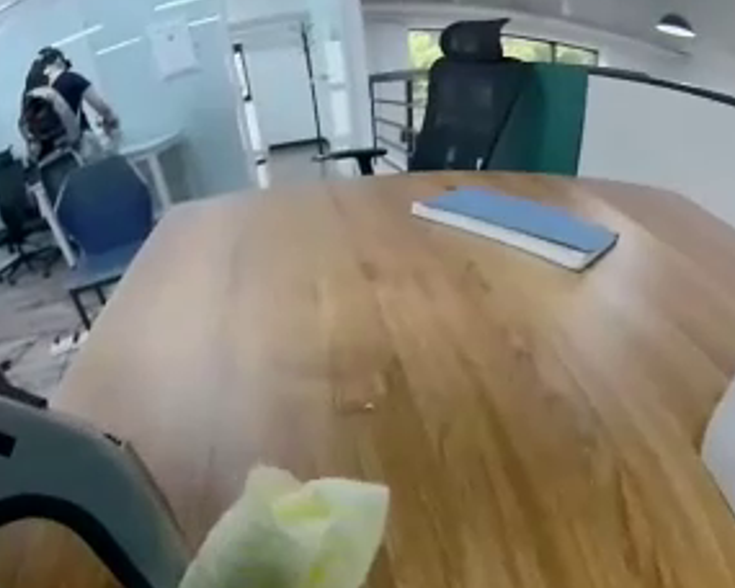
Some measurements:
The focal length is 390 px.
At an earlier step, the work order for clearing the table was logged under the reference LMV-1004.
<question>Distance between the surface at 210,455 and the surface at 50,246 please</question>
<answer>about 4.194 metres</answer>
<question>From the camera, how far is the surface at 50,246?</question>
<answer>about 3.150 metres</answer>
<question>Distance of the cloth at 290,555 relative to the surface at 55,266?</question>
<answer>about 3.949 metres</answer>
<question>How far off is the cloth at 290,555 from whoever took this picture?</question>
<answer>about 0.082 metres</answer>
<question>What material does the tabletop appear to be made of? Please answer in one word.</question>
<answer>Wood</answer>
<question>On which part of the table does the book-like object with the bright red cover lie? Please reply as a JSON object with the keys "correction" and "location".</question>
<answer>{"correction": "The cover of the book-like object is blue, not red.", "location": "towards the far right side of the table"}</answer>
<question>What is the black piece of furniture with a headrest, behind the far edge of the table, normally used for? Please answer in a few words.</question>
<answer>Sitting at a desk</answer>
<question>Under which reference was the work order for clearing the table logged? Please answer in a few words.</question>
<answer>Reference LMV-1004</answer>
